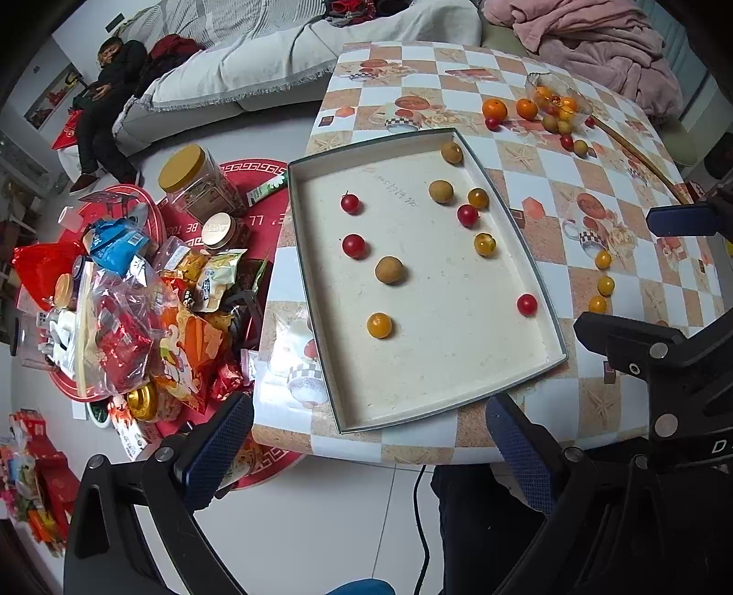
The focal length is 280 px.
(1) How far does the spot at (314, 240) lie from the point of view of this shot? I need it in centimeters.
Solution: 28.8
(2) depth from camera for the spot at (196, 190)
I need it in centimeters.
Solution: 41.6
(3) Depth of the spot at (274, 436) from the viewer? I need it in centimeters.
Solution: 24.8
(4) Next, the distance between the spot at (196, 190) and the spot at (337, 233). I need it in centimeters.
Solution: 34.4
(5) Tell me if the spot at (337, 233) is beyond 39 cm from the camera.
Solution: No
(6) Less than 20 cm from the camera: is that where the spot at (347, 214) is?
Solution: No
